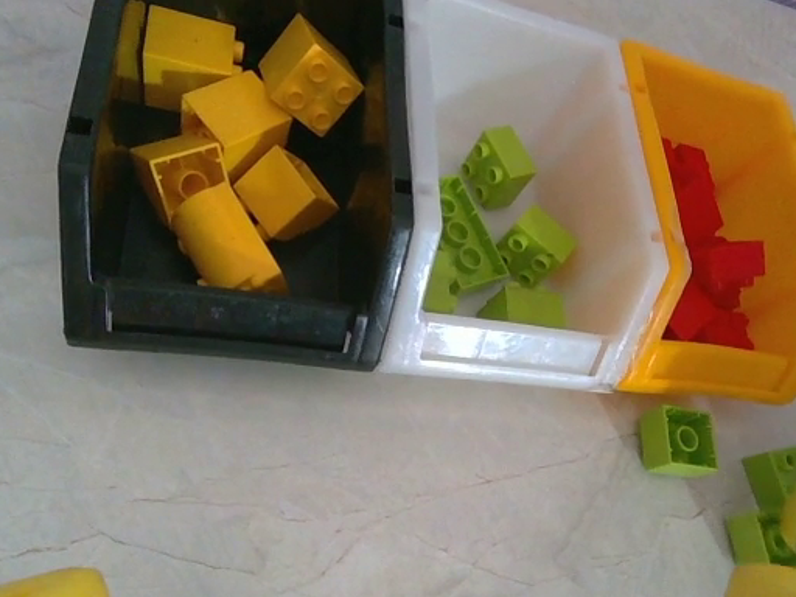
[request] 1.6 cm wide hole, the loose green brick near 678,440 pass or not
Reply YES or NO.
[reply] NO
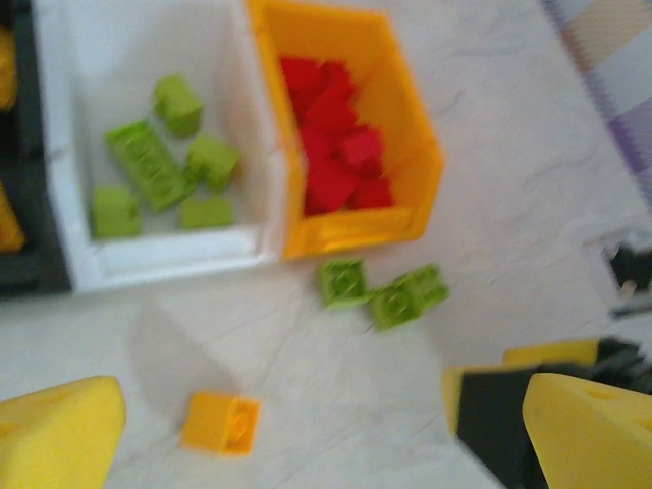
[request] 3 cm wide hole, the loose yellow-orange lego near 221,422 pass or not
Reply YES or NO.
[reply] NO
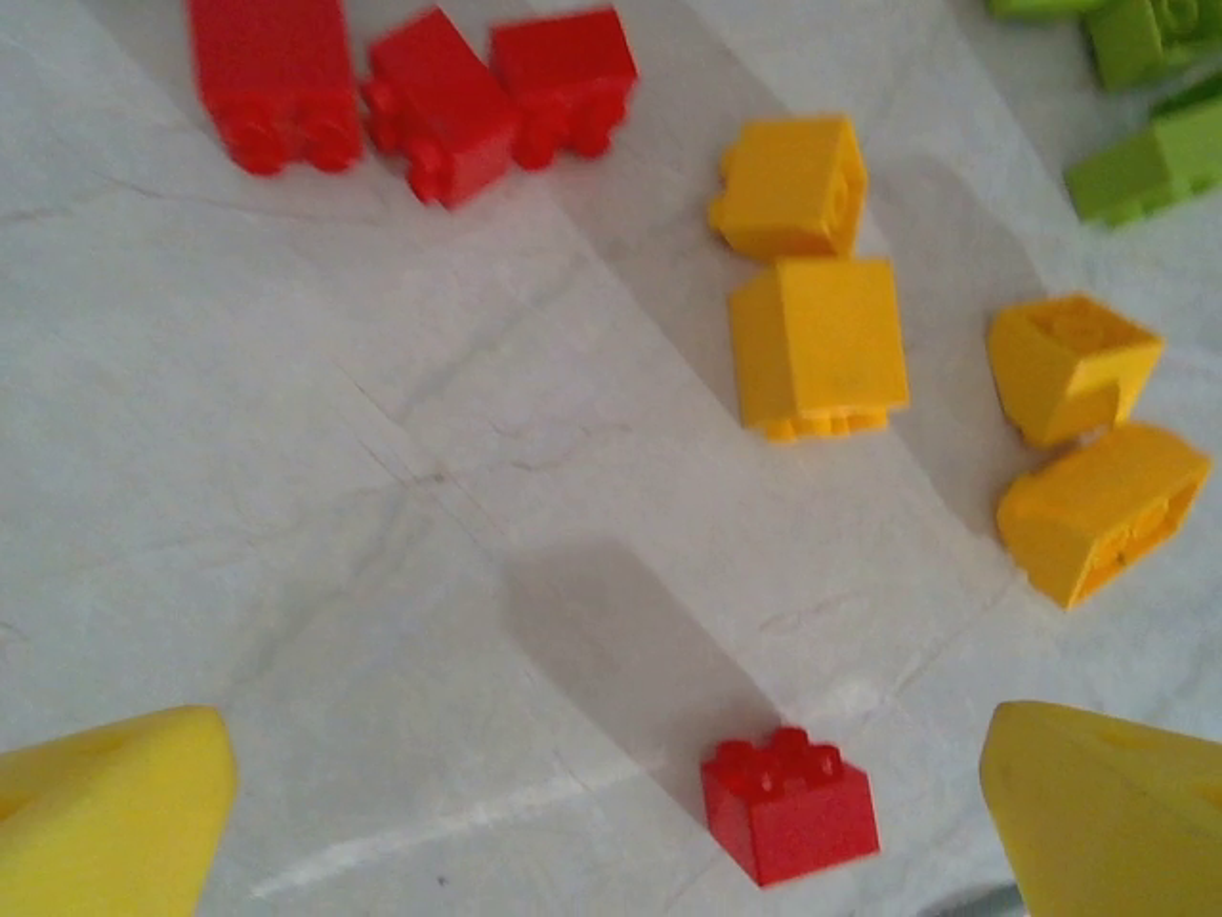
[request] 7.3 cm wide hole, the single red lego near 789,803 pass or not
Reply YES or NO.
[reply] YES
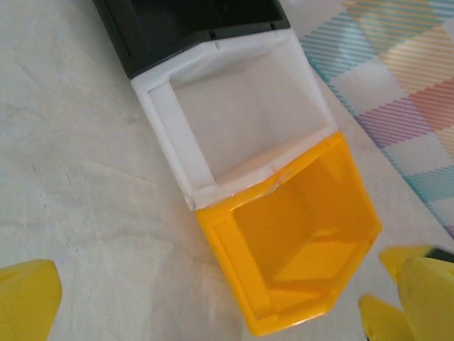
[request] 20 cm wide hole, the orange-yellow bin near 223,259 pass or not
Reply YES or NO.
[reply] YES
